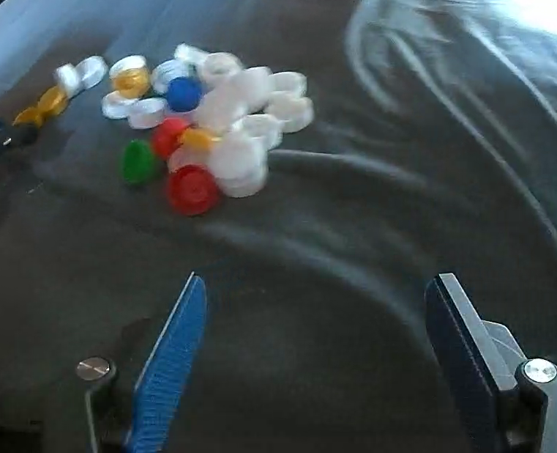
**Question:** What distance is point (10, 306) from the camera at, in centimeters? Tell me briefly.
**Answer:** Point (10, 306) has a depth from the camera of 25.8 centimeters.

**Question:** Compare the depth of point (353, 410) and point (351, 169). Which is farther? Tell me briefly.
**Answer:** Of point (353, 410) and point (351, 169), the one farther from the camera is point (351, 169).

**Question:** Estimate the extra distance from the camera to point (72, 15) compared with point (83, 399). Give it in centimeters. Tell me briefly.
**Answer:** Relative to the camera, point (72, 15) is deeper than point (83, 399) by 38.0 centimeters.

